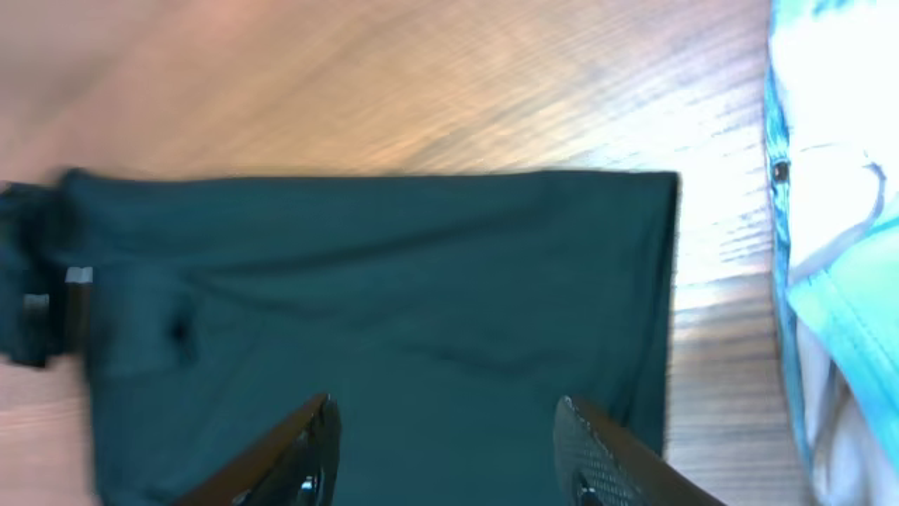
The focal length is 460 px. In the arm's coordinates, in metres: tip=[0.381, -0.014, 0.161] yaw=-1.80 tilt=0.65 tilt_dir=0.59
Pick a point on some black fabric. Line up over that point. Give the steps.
Black fabric: pixel (451, 300)
Where the gripper would land: (602, 317)
Offset right in the image ~ -0.093 m
Offset up in the image ~ 0.003 m
Image right, in the arm's axes = (cos(yaw), sin(yaw)) = (cos(-1.80), sin(-1.80)) = (-0.227, -0.974)
Image up, in the arm's axes = (-sin(yaw), cos(yaw)) = (0.974, -0.227)
Move = offset right * image right + offset up * image up = -0.093 * (-0.227, -0.974) + 0.003 * (0.974, -0.227) = (0.024, 0.090) m
New position = tip + move = (0.381, -0.014) + (0.024, 0.090) = (0.405, 0.076) m
Distance to move = sqrt(0.024**2 + 0.090**2) = 0.093 m
Lined up already (within 0.02 m)? 0.093 >= 0.02, so no
